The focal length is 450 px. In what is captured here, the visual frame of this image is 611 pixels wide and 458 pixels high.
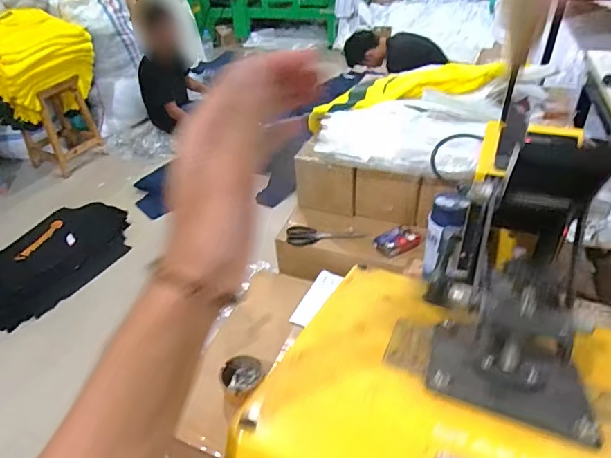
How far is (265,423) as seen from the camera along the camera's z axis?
0.324 metres

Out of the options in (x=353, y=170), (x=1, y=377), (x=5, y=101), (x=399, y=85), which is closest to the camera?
(x=353, y=170)

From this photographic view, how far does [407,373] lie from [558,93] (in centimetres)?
111.4

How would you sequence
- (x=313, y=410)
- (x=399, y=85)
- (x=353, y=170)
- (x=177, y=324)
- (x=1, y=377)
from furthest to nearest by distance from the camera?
(x=1, y=377) → (x=399, y=85) → (x=353, y=170) → (x=313, y=410) → (x=177, y=324)

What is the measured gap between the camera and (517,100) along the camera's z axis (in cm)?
118.2

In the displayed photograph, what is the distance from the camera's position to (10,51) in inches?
71.21

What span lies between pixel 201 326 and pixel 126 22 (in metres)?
2.532

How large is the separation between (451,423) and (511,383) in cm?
8.6

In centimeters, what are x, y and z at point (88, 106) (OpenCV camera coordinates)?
(-112.8, -63.9, 231.4)

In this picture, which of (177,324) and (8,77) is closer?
(177,324)

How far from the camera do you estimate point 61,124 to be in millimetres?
2195

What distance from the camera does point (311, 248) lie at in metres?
1.040

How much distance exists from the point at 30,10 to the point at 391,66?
1.715m

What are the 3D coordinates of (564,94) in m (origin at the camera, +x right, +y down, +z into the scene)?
(0.684, -0.355, 1.217)

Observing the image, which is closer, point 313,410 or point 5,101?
point 313,410

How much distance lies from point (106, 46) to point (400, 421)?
2476 millimetres

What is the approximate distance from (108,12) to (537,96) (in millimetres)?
2036

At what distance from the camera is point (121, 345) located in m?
0.250

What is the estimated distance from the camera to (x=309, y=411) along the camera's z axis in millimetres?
344

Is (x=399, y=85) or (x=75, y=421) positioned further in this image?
(x=399, y=85)

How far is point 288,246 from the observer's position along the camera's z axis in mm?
1050

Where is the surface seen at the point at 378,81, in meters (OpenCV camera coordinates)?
(0.192, -0.392, 1.207)

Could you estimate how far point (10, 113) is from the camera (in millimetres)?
2052
